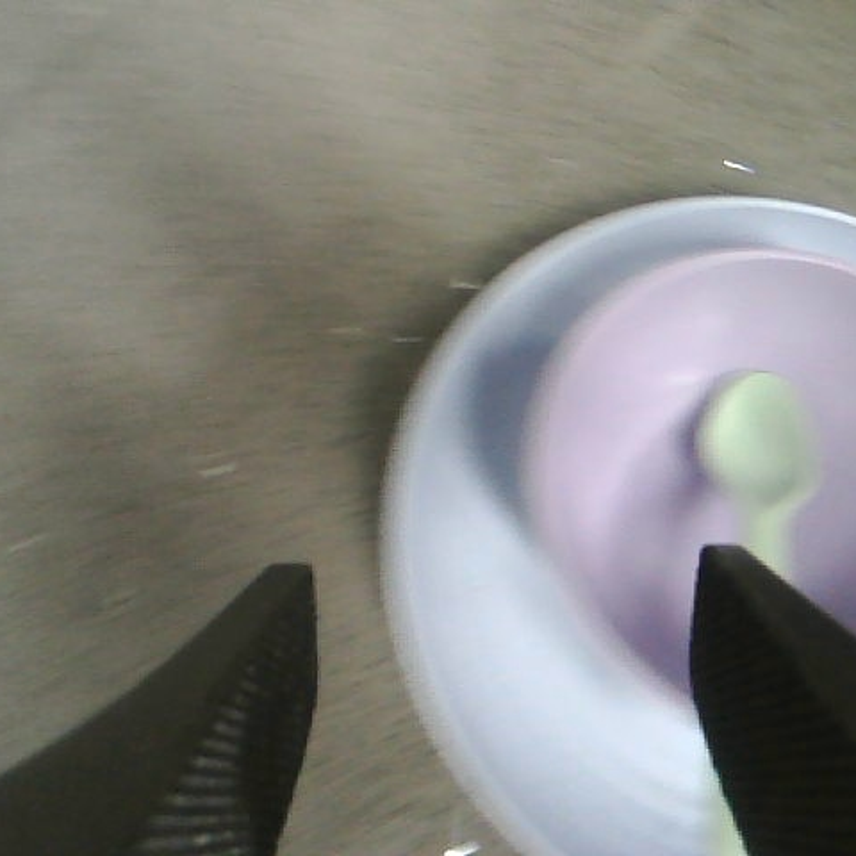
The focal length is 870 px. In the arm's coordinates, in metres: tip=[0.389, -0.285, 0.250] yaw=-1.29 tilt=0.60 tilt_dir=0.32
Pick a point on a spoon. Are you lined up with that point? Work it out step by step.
Spoon: pixel (753, 437)
Going straight down, the gripper lands at: (502, 597)
Error right in the image ≈ 0.081 m
Error up in the image ≈ 0.051 m
Image right, in the arm's axes = (cos(yaw), sin(yaw)) = (cos(-1.29), sin(-1.29)) = (0.277, -0.961)
Image up, in the arm's axes = (-sin(yaw), cos(yaw)) = (0.961, 0.277)
Move = error right · image right + error up · image up = 0.081 · (0.277, -0.961) + 0.051 · (0.961, 0.277) = (0.071, -0.064) m
New position = tip + move = (0.389, -0.285) + (0.071, -0.064) = (0.460, -0.349) m
Distance to move = √(0.071² + (-0.064)²) = 0.096 m
Lined up (within 0.02 m)? 0.096 ≥ 0.02, so no
